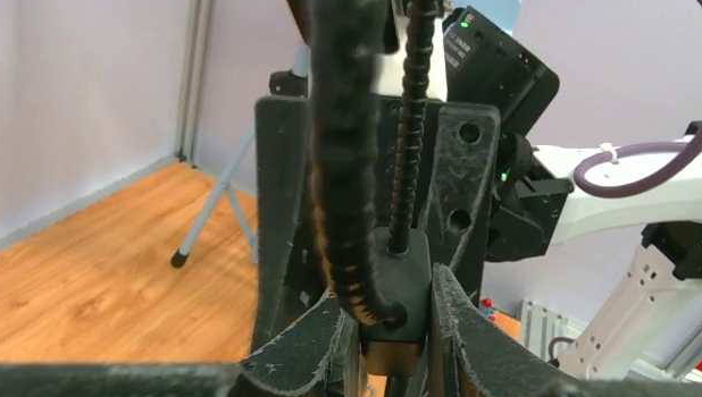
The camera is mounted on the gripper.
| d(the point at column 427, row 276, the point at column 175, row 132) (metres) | 0.944 |
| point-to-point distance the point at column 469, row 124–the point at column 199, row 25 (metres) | 0.826 |
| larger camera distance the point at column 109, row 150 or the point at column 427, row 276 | point at column 109, row 150 |
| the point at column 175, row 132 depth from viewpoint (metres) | 0.992 |
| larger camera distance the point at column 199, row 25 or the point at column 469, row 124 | point at column 199, row 25 |
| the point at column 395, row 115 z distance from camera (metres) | 0.193 |
